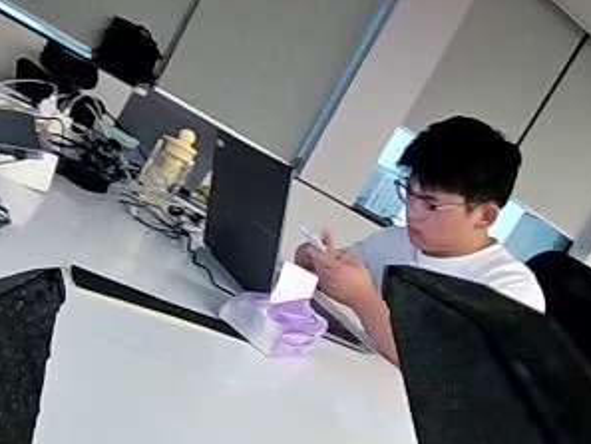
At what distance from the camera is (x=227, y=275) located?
3.344 feet

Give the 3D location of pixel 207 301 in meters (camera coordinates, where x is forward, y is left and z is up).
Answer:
(0.815, 0.120, -0.110)

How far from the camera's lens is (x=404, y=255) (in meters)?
1.367

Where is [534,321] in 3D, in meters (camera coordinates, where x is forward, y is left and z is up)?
(0.076, -0.028, -0.012)

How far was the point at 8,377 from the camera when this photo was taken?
75 millimetres

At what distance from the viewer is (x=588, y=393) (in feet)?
0.215

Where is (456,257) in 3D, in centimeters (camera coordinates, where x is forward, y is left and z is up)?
(124.4, -31.1, -7.2)

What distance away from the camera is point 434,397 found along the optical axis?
85 millimetres

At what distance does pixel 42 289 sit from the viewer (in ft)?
0.292

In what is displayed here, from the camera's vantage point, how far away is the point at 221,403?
53.2 centimetres

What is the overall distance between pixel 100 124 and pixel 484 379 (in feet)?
4.735

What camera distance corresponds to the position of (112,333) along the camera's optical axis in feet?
1.761

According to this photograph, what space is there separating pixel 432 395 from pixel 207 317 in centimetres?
68.7

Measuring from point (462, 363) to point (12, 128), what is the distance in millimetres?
896

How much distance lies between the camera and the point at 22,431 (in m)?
0.080
